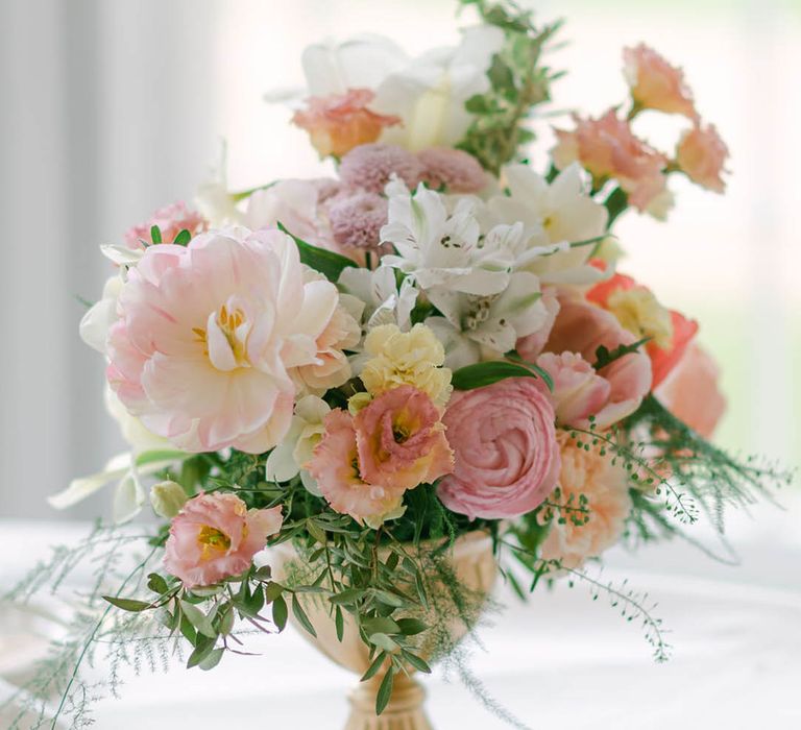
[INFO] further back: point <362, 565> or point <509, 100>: Point <509, 100>.
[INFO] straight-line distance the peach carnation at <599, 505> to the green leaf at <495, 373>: 88 mm.
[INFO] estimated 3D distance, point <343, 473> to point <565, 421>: 133 mm.
